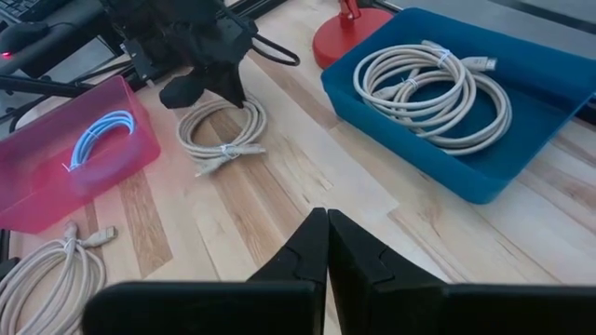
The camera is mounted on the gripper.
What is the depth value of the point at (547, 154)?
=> about 33.6 cm
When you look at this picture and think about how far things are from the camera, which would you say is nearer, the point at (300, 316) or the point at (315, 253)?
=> the point at (300, 316)
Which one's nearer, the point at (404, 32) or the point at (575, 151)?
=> the point at (575, 151)
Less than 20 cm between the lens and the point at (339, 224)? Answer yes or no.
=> yes
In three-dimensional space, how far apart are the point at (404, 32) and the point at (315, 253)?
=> about 45.8 cm
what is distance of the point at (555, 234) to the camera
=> about 29.1 cm
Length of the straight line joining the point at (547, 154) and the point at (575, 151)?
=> about 2.7 cm
